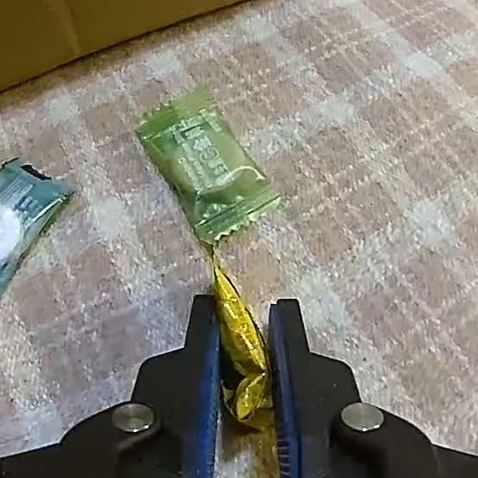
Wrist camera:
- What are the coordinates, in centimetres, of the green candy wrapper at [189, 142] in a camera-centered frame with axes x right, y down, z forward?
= (-1.4, -1.1, 15.5)
